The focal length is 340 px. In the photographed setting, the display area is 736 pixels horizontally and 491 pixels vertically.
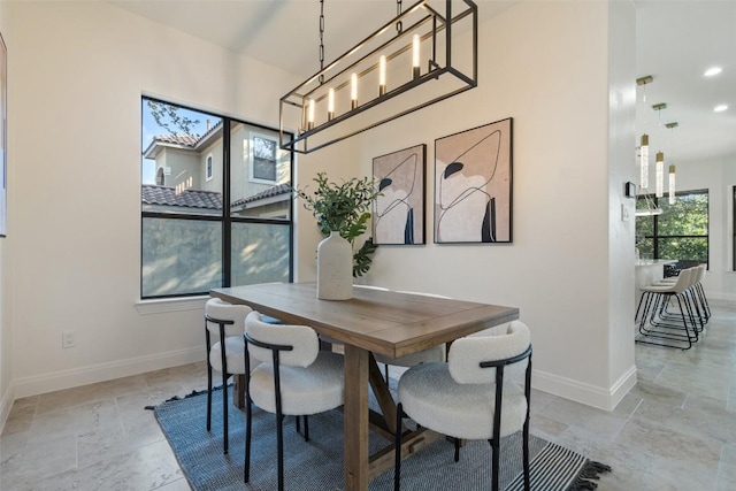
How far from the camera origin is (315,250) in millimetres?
4141

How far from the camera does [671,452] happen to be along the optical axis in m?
1.80

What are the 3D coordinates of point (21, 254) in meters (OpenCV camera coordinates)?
(-2.52, 0.07, 2.44)

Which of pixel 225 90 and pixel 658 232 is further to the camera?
pixel 658 232

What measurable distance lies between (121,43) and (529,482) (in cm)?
418

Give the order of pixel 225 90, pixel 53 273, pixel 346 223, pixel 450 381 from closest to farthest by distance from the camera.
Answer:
pixel 450 381
pixel 346 223
pixel 53 273
pixel 225 90

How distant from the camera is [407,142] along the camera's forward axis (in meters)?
3.72

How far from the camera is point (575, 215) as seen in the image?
2.45m

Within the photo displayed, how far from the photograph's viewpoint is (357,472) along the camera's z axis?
4.58 feet

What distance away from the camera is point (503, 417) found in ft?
4.09

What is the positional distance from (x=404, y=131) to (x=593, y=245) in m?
2.23

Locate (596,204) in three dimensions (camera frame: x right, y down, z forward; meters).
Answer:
(1.59, -0.29, 2.34)

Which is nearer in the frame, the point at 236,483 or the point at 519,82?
the point at 236,483

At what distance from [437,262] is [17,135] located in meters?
3.51

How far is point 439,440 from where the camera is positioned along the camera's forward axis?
1.89 meters

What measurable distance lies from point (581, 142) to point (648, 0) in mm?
1337

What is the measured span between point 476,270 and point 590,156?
49.0 inches

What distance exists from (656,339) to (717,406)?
1.96 m

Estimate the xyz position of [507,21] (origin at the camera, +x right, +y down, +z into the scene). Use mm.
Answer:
(1182, -1897, 2850)

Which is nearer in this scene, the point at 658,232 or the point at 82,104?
the point at 82,104

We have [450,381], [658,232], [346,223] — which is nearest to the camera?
[450,381]

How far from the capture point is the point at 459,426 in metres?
1.24

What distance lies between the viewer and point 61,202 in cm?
260
